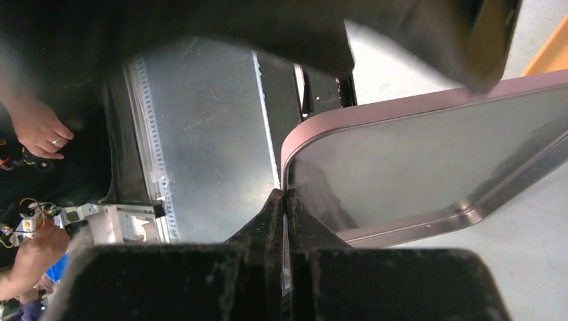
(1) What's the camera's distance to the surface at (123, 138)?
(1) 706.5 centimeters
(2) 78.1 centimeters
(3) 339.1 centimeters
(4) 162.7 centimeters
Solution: (2) 78.1 centimeters
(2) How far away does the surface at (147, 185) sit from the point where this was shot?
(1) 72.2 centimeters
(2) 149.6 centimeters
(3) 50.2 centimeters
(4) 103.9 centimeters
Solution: (1) 72.2 centimeters
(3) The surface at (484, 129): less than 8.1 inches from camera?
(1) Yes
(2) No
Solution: (1) Yes
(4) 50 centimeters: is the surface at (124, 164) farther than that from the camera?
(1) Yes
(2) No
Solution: (1) Yes
